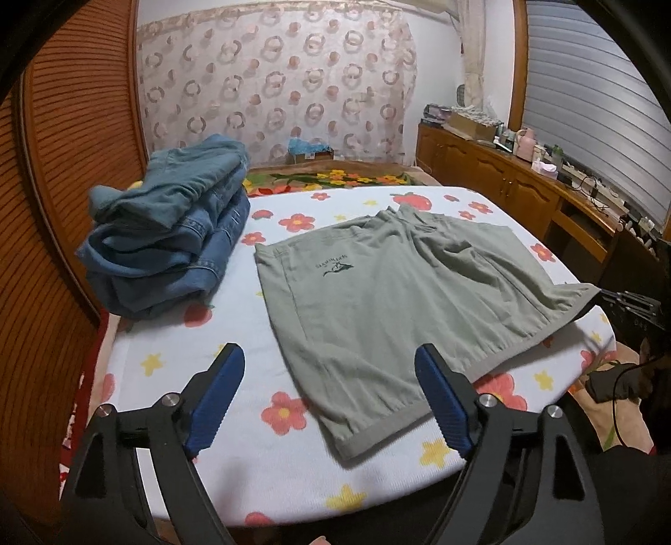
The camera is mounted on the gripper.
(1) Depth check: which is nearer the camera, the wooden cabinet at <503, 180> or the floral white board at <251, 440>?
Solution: The floral white board
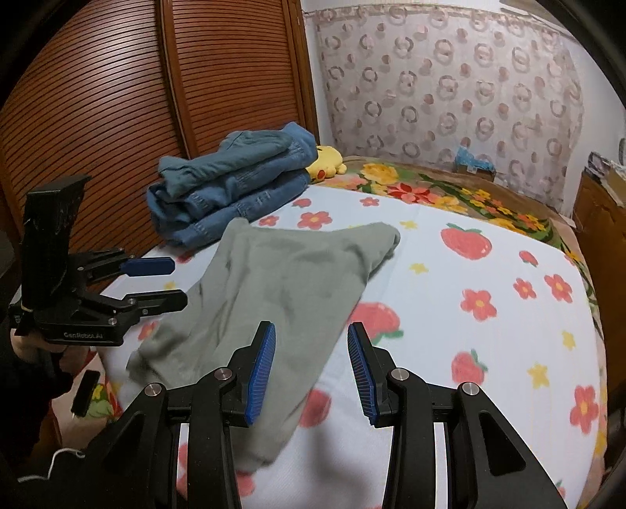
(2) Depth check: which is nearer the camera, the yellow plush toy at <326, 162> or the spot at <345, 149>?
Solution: The yellow plush toy at <326, 162>
